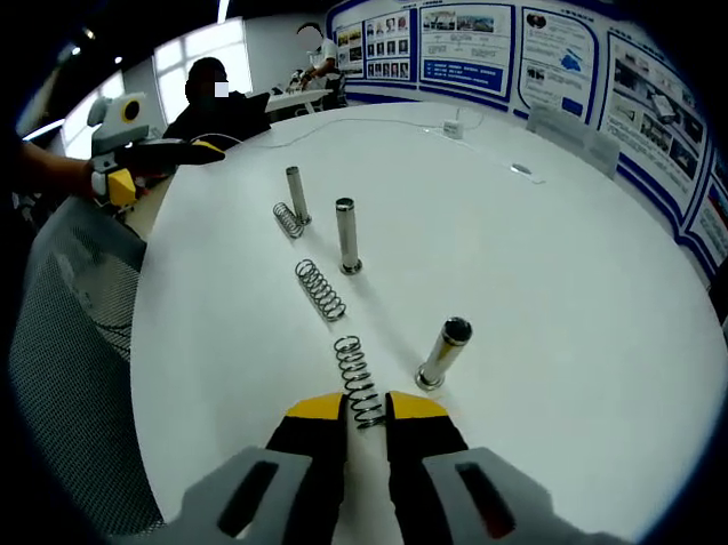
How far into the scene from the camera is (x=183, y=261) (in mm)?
206

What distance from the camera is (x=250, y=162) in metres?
0.383

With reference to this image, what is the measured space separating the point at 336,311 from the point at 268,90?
184.45 inches

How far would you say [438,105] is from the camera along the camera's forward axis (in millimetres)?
813

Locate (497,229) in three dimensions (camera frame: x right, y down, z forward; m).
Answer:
(0.136, -0.045, 0.216)

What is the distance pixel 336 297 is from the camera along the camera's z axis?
0.160 metres

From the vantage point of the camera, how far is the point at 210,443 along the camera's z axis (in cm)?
9.4

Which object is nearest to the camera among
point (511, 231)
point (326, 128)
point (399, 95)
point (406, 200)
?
point (511, 231)

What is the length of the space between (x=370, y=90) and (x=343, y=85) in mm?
887

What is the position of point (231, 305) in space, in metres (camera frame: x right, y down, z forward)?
(-0.102, 0.025, 0.165)

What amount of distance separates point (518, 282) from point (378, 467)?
16.7 cm

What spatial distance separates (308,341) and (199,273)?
0.137 m

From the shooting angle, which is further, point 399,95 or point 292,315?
point 399,95

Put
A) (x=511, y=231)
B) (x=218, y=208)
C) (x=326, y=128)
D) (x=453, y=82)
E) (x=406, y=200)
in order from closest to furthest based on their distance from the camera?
(x=511, y=231) → (x=406, y=200) → (x=218, y=208) → (x=326, y=128) → (x=453, y=82)

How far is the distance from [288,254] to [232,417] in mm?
138

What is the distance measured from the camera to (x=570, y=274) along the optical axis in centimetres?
17.1

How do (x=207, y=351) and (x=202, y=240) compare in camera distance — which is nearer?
(x=207, y=351)

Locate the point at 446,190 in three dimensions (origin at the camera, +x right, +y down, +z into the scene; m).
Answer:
(0.099, -0.100, 0.267)

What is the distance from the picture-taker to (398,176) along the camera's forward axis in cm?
29.3

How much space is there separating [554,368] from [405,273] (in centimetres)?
13.4

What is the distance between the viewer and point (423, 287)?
0.170 meters

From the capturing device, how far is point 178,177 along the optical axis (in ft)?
1.385

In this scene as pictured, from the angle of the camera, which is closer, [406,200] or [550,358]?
[550,358]
